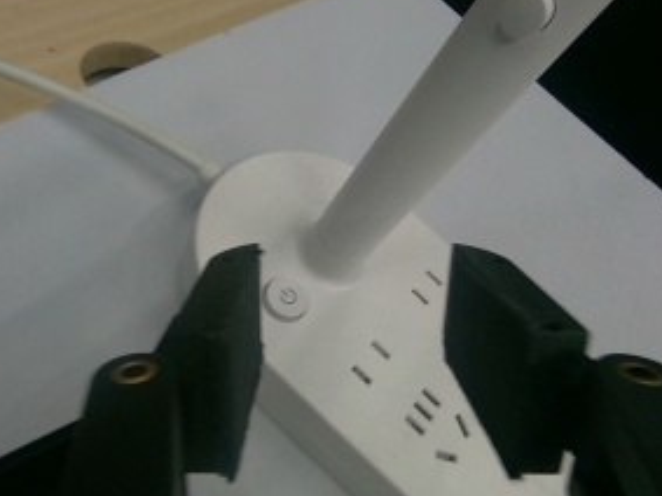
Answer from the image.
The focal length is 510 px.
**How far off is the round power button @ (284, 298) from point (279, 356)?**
2.0 centimeters

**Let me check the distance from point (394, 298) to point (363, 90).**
15.7 centimeters

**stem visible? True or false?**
true

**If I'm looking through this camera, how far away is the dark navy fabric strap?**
not in the image

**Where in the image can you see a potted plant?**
can't see any potted plant

